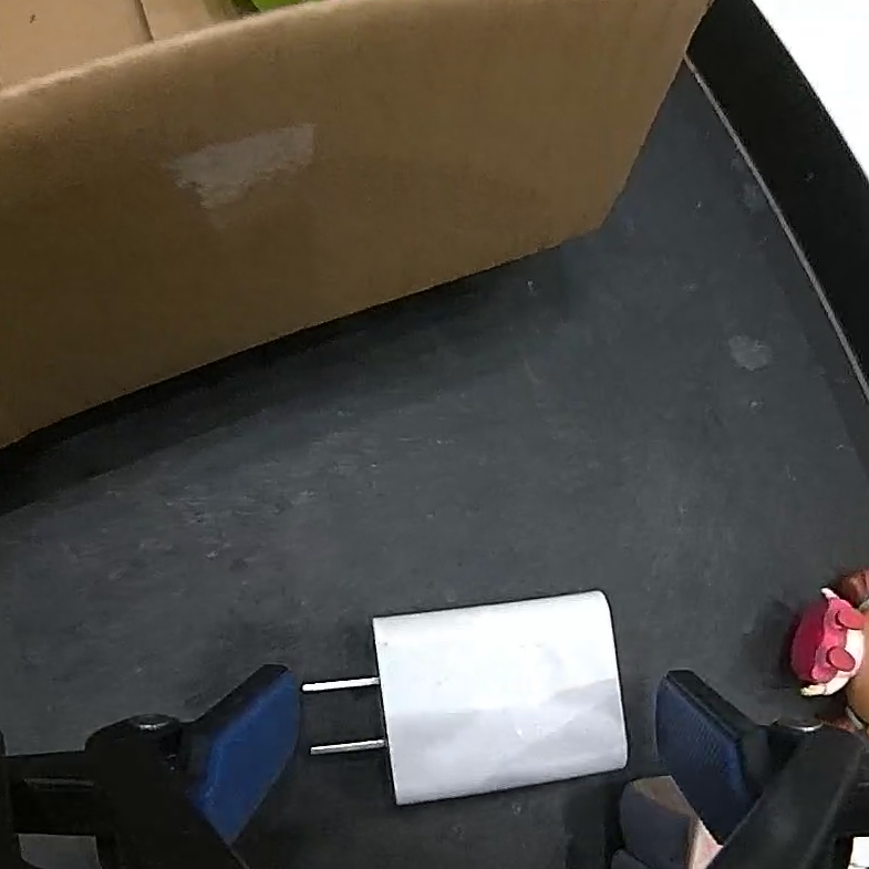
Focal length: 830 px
the move from the white charger located at [499, 712] to the black tray located at [566, 442] in camera left/right, up/down, forward/back?

Right 1.7 cm, up 5.5 cm, forward 3.6 cm.

Is the white charger too wide to fit between the fingers when they open to 10 cm?

No.

To bring the box located at [122, 229] to the white charger, should the robot move it toward the left or the right side of the image?

Right.

In the image, is the black tray located at [566, 442] up or down from the box located at [122, 229]?

Down.

Is the box located at [122, 229] supposed to come closer to the camera or go farther from the camera to get to the white charger?

Farther.

